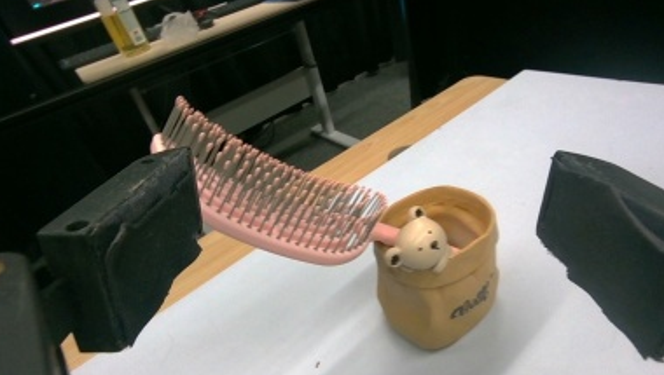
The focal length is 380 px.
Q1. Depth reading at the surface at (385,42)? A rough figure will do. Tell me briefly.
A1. Around 245 centimeters.

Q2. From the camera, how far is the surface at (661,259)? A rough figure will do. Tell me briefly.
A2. Roughly 6 centimeters from the viewpoint.

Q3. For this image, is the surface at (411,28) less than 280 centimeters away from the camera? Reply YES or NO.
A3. YES

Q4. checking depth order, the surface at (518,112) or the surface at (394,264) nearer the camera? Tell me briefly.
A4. The surface at (394,264), I think.

